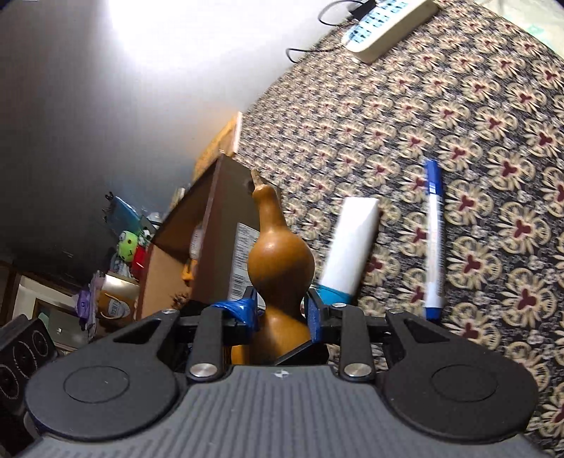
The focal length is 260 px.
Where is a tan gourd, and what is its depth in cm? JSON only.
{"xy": [281, 266], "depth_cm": 12.2}
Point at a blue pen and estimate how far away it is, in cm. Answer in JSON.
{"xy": [433, 290], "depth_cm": 16.1}
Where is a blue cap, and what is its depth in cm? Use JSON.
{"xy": [431, 166], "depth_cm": 19.3}
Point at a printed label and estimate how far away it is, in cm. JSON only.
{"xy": [245, 236], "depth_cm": 30.3}
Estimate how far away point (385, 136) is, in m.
0.262
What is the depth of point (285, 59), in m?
0.550
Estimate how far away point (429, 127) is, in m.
0.216
